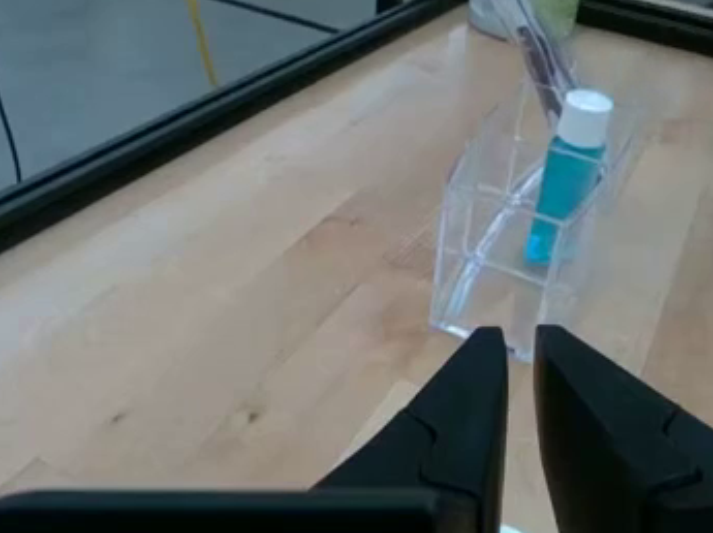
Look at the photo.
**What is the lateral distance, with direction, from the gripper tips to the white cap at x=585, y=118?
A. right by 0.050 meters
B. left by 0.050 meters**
A

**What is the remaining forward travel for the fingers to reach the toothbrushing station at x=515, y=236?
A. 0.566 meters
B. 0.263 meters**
B

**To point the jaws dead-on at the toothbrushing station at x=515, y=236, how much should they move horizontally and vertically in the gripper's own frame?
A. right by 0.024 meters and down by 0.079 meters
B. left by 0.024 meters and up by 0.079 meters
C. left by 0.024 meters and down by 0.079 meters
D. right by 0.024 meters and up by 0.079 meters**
A

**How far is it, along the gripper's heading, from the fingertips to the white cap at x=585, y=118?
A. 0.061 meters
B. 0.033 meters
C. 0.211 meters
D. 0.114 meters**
C

